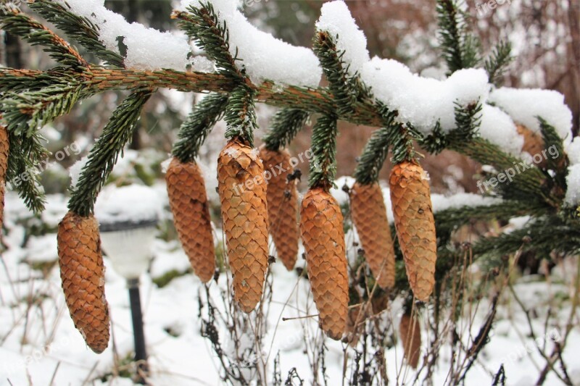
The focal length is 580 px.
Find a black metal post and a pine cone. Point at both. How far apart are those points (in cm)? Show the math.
Black metal post: at (138, 330), depth ≈ 101.3 cm
Pine cone: at (243, 220), depth ≈ 42.8 cm
Difference in the image plane ≈ 31.9 cm
Depth difference = 101.3 - 42.8 = 58.5 cm
Total distance = √(difference in the image plane² + depth difference²) = √(31.9² + 58.5²) = 66.6 cm
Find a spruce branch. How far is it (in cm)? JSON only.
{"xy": [107, 152], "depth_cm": 48.7}
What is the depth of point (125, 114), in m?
0.482
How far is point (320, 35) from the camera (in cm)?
48.5
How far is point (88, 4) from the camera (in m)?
0.480
